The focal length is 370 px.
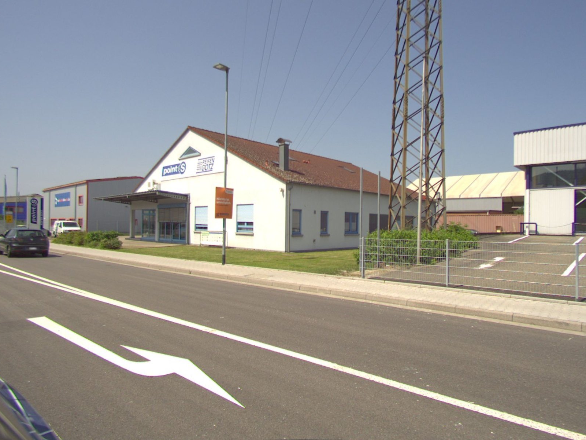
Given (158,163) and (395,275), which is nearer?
(395,275)

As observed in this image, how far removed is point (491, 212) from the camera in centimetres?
4767

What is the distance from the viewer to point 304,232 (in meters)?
21.8

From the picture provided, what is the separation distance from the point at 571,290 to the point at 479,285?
6.25 feet

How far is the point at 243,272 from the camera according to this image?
41.3ft

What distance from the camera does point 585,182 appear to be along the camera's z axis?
24.3 m

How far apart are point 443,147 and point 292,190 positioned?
842 cm

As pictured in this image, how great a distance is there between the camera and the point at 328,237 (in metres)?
23.5

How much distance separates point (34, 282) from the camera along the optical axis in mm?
10482

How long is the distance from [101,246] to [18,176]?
82.0ft

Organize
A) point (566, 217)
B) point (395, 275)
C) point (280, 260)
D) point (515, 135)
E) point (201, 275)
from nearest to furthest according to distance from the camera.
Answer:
point (395, 275)
point (201, 275)
point (280, 260)
point (566, 217)
point (515, 135)

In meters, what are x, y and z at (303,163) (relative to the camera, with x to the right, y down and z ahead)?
(0.92, -4.54, 30.16)

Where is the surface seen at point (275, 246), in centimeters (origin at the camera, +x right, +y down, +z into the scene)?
(-100, 148, 2120)

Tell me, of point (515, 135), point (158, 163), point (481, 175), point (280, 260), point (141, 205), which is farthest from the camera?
point (481, 175)

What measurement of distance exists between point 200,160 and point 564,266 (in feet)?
73.9

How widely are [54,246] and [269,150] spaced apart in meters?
17.8

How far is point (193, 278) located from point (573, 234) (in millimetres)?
22219

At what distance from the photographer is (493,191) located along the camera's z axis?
53.3 m

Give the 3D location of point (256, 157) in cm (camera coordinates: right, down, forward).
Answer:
(-248, -409, 2479)

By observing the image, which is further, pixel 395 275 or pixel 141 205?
pixel 141 205

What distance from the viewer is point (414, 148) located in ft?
67.7

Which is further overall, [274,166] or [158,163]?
[158,163]

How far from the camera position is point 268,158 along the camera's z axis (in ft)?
86.2
